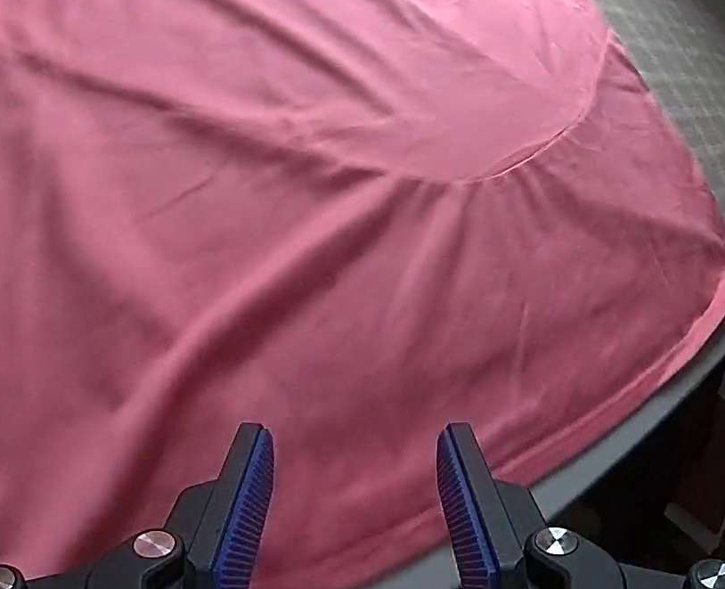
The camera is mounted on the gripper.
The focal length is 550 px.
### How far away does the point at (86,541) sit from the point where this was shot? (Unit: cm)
13.4 centimetres

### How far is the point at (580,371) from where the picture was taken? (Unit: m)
0.228 metres

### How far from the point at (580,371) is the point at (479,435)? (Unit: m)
0.064 metres

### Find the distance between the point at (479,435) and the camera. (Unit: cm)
19.8 centimetres

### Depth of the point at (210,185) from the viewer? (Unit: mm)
185 millimetres

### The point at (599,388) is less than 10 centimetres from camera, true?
no

